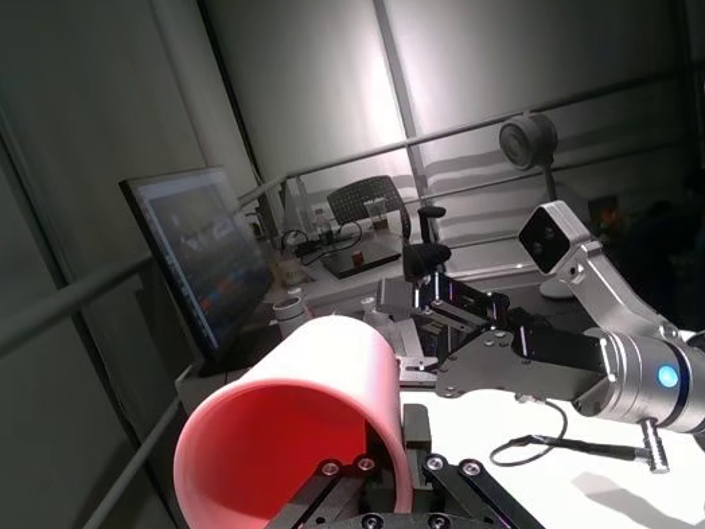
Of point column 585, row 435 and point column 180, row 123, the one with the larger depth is point column 180, row 123.
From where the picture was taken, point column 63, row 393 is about 1.165 meters away.
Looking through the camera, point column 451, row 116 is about 3.035 meters away.
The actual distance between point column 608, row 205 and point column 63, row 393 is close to 2.532 meters.
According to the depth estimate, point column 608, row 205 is 2.666 meters from the camera.
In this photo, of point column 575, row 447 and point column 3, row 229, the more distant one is point column 3, row 229.
